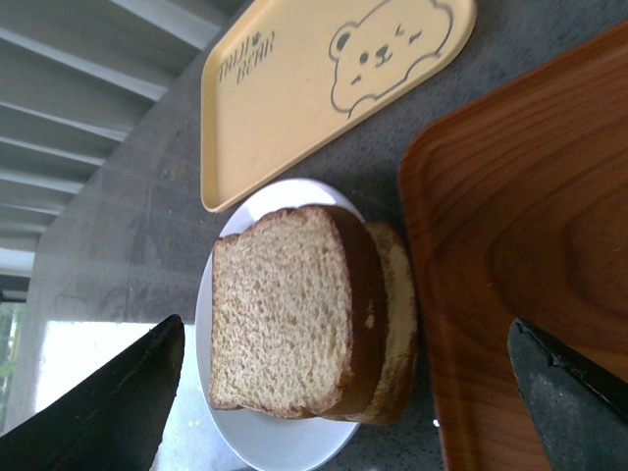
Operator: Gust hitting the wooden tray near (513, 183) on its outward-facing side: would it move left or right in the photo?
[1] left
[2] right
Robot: [1] left
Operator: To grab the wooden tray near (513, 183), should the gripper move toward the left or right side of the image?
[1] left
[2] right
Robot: [2] right
